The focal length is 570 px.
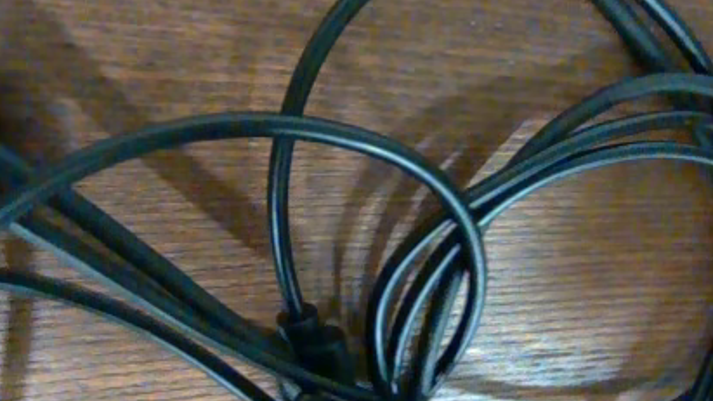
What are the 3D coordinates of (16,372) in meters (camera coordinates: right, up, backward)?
(-0.059, -0.030, -0.096)

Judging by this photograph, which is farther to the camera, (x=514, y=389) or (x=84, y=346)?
(x=514, y=389)

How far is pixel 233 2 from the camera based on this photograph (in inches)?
3.70

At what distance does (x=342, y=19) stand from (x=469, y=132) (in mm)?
33

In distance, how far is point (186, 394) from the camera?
105 mm

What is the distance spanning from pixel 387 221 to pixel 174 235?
0.128ft

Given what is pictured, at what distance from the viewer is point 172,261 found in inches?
3.91

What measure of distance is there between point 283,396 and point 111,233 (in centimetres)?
4.3

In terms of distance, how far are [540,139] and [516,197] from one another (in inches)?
0.49

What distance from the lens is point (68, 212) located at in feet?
0.286

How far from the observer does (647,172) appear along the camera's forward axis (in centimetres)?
12.1

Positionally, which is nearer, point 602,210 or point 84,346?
point 84,346

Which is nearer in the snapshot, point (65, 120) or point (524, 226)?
point (65, 120)

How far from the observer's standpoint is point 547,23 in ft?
0.357

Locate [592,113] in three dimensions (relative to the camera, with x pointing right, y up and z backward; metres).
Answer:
(0.045, 0.017, -0.108)

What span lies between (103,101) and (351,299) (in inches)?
2.21

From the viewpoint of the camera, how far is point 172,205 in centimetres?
9.8

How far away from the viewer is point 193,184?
0.321 ft

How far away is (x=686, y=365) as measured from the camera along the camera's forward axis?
13.5cm

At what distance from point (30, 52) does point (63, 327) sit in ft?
0.150

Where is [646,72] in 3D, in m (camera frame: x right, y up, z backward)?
(0.060, 0.026, -0.116)
